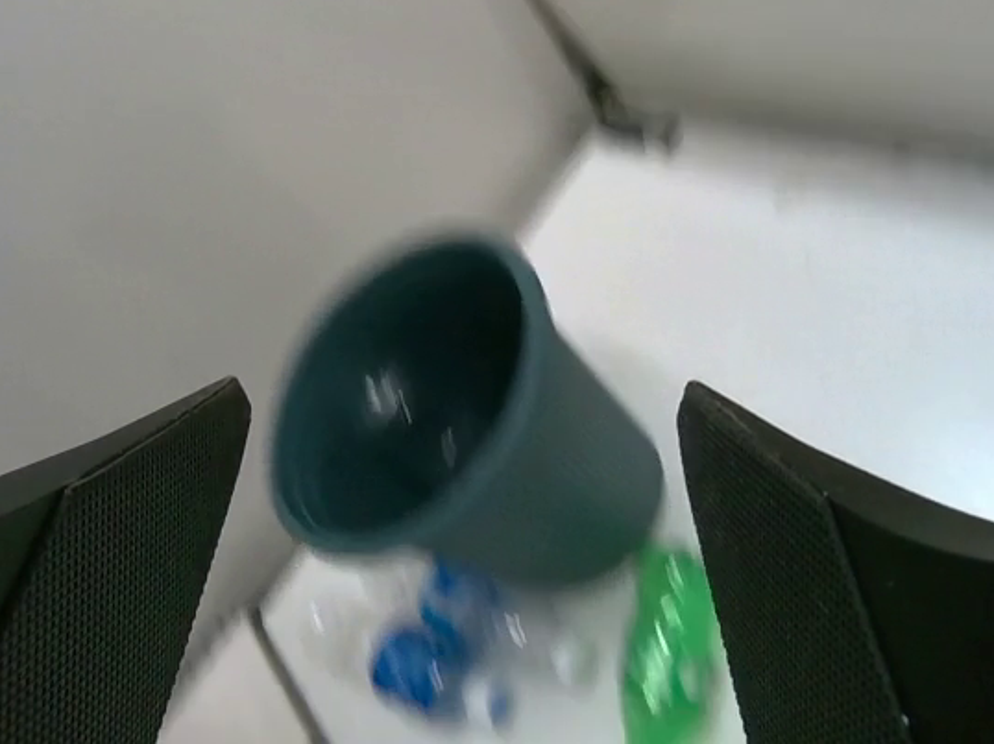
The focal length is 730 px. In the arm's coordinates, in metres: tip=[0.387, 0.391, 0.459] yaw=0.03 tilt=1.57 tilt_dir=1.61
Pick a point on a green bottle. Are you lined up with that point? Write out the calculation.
Green bottle: pixel (669, 671)
Going straight down, the gripper lands at: (900, 717)
Error right in the image: about -0.122 m
Error up in the image: about 0.033 m
Image right, in the arm's axes = (cos(yaw), sin(yaw)) = (cos(0.03), sin(0.03)) = (1.000, 0.030)
Image up, in the arm's axes = (-sin(yaw), cos(yaw)) = (-0.030, 1.000)
Move = error right * image right + error up * image up = -0.122 * (1.000, 0.030) + 0.033 * (-0.030, 1.000) = (-0.123, 0.029) m
Target = tip + move = (0.387, 0.391) + (-0.123, 0.029) = (0.264, 0.420) m
Length of the move = sqrt((-0.123)^2 + 0.029^2) = 0.126 m
Lined up (within 0.02 m)? 0.126 >= 0.02, so no
